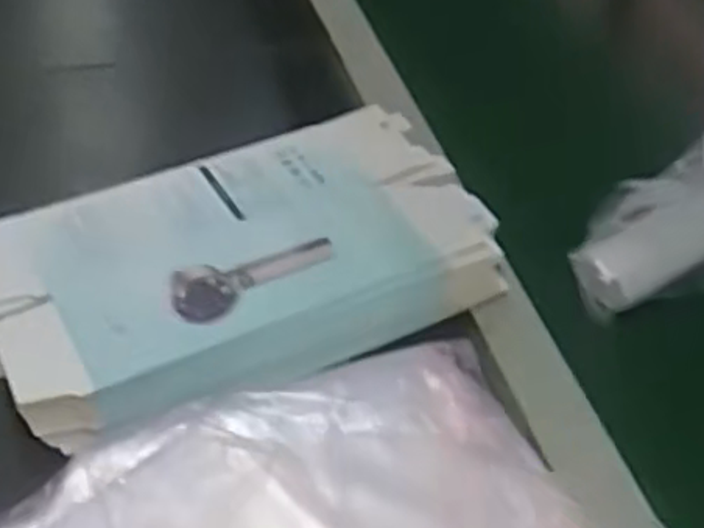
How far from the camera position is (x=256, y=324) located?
15.30 inches

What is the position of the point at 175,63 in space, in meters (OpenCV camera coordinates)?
(-0.181, -0.205, 0.929)

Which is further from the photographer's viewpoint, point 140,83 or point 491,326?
point 140,83

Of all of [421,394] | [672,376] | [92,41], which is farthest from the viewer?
[92,41]

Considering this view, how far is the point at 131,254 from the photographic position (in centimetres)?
39.9

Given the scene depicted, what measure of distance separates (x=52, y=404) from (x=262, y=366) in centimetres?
8.5

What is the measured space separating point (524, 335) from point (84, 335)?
210 mm

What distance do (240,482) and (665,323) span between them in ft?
1.497

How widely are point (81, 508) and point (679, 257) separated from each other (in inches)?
11.98

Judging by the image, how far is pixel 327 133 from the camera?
480 mm

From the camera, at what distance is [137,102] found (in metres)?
1.069

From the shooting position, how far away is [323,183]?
1.460ft

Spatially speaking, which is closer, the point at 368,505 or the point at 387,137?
the point at 368,505

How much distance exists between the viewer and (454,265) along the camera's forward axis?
0.428 metres

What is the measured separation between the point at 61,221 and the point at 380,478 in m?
0.192

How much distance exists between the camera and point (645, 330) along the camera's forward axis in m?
0.683

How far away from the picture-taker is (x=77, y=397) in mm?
358

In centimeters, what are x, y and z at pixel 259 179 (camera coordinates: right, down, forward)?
(-4.4, -4.0, 43.5)

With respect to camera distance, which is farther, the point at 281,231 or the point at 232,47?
the point at 232,47

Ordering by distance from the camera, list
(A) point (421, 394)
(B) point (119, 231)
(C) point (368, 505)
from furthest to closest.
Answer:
(B) point (119, 231), (A) point (421, 394), (C) point (368, 505)

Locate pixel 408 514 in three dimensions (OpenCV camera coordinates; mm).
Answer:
(19, 84, 315)

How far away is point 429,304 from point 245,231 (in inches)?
3.58

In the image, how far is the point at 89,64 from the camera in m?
1.073
